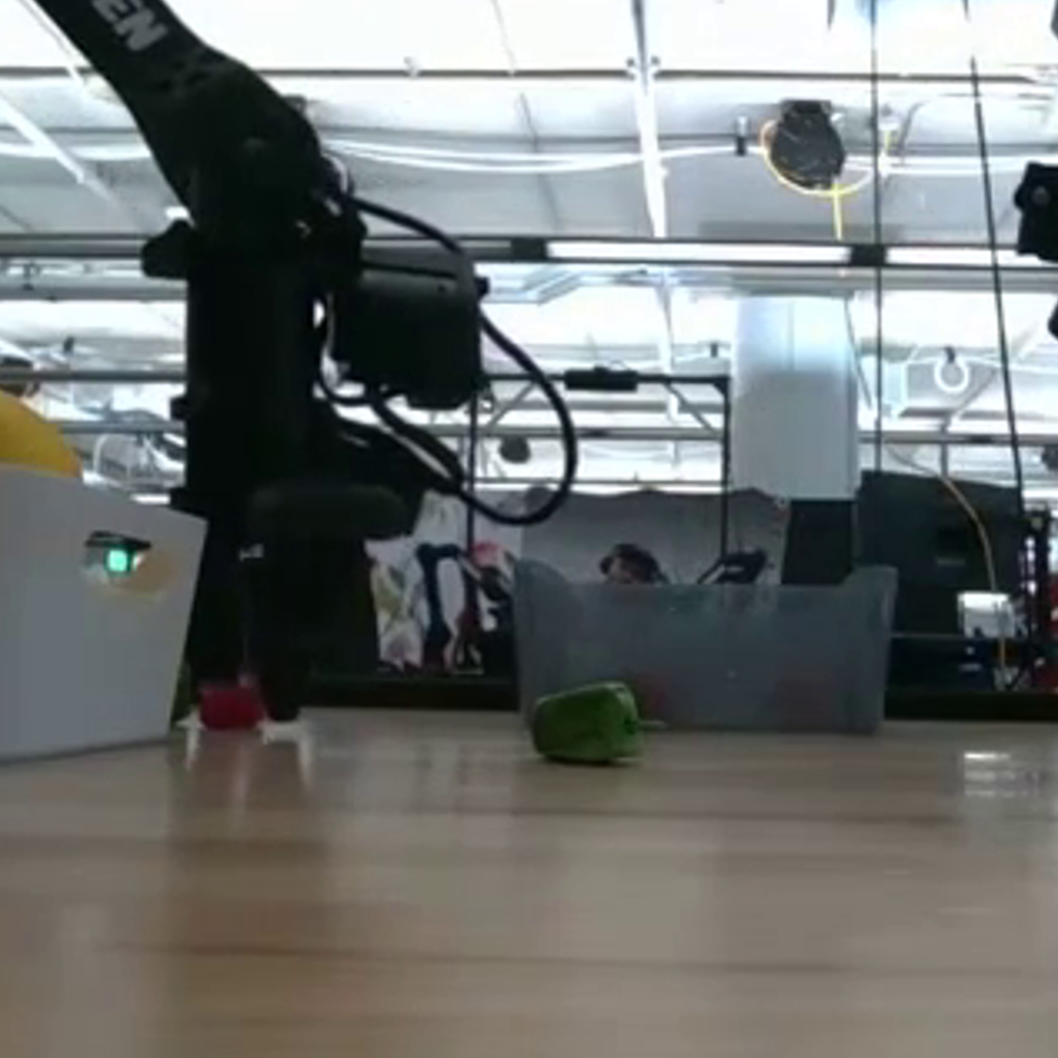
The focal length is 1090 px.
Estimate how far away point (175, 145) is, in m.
0.478
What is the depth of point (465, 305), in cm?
52.6
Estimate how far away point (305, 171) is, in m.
0.489
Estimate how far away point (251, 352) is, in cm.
48.1
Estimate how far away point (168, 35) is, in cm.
48.5
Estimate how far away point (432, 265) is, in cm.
54.0
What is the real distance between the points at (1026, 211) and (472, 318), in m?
0.270
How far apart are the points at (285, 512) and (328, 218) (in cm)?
15.4
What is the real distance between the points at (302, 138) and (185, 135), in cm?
4.8
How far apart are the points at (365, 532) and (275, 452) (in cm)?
7.7
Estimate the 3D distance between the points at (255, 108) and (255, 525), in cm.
19.6
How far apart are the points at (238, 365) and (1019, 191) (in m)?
0.330
